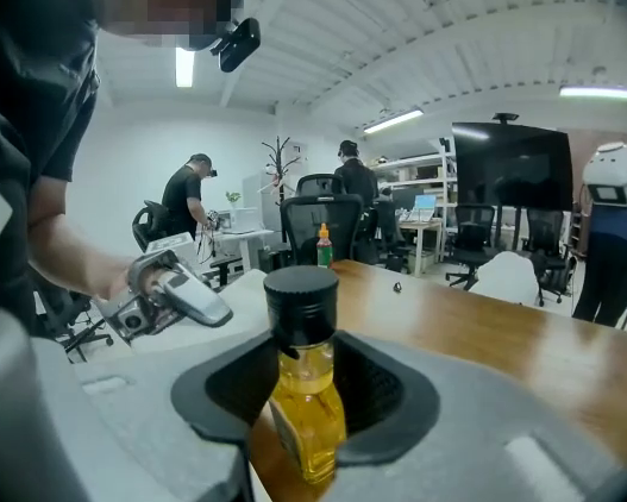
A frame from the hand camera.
Of the two, the surface at [205, 105] and the cap at [301, 297], the one nearest the camera is the cap at [301, 297].
The z-distance from the camera to the surface at [426, 257] is 8.5 feet.
The straight-line distance between the surface at [263, 211] and the surface at [378, 163] is 9.3 feet.
From the cap at [301, 297] to the surface at [417, 152] it is 17.1 feet.
